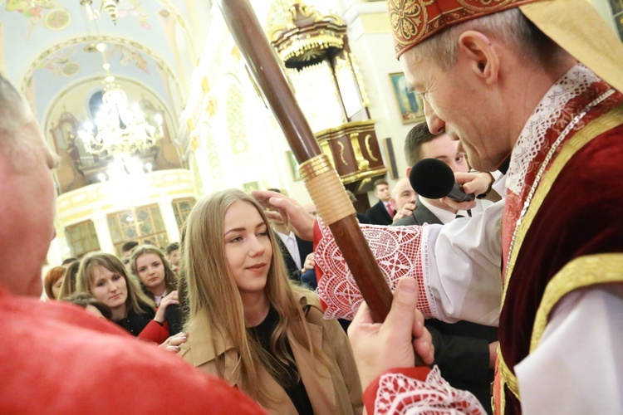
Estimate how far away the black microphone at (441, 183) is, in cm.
144.4
